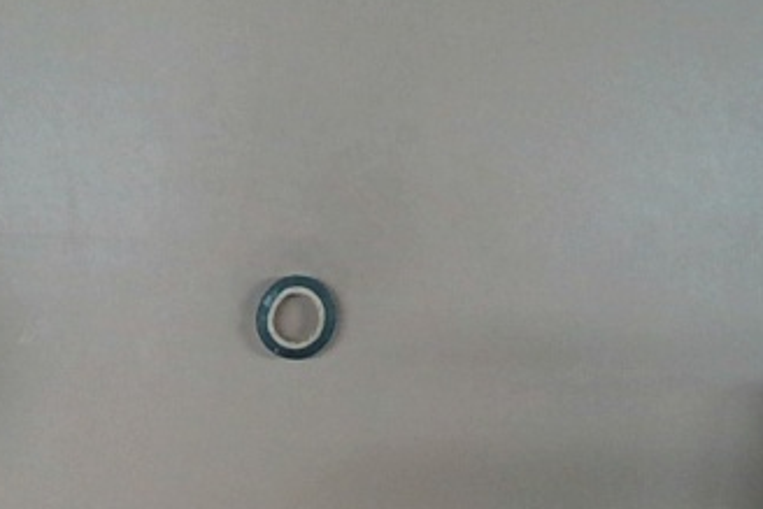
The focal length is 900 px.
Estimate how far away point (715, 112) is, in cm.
57.5
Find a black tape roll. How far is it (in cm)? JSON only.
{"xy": [289, 287], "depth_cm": 58.6}
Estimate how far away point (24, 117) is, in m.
0.576
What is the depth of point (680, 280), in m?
0.591
